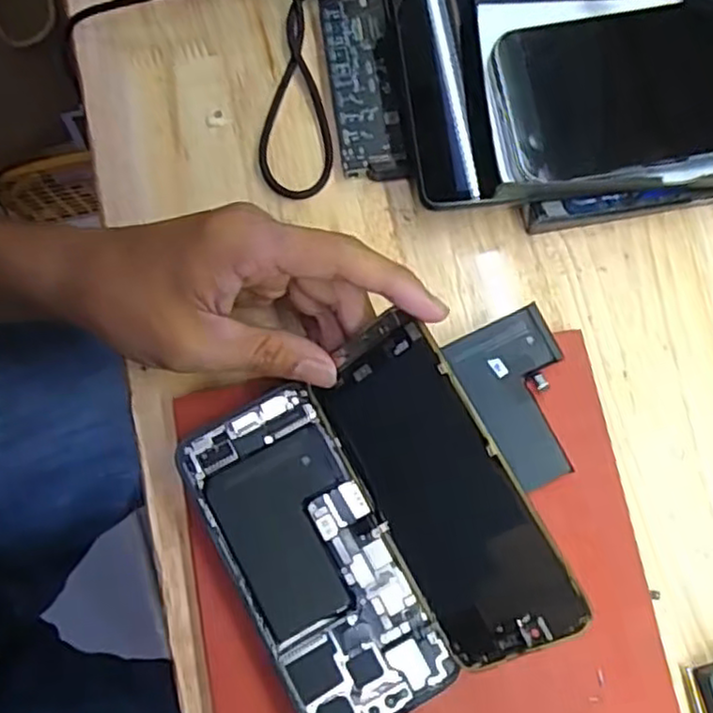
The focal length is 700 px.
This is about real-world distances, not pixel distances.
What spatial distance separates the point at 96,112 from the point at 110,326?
0.146 metres

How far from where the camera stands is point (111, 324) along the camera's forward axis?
0.285 meters

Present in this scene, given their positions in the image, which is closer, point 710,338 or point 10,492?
point 710,338

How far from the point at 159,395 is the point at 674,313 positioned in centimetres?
25.4

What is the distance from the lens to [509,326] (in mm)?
329

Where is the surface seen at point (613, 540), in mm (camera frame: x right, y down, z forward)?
(116, 83, 314)

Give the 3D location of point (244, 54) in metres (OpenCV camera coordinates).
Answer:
(-0.059, -0.160, 0.374)

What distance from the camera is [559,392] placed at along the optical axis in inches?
12.70

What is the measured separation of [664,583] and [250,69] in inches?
12.83

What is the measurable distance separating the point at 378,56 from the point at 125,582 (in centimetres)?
81.2

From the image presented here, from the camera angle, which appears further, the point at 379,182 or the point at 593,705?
the point at 379,182

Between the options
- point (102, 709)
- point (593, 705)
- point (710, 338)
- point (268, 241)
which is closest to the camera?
point (268, 241)

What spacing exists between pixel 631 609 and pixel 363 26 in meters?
0.313

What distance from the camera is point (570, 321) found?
344 millimetres

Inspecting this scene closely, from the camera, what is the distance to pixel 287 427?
12.48 inches

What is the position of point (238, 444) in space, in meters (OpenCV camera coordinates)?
(-0.053, 0.039, 0.314)

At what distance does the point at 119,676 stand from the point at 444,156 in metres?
0.409

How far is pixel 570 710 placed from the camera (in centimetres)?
29.6

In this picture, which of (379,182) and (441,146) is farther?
(379,182)

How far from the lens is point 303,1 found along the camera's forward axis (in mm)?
376

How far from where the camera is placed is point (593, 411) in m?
0.322

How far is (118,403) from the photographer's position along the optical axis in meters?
0.442

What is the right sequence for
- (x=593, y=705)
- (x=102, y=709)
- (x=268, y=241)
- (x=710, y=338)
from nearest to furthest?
(x=268, y=241), (x=593, y=705), (x=710, y=338), (x=102, y=709)
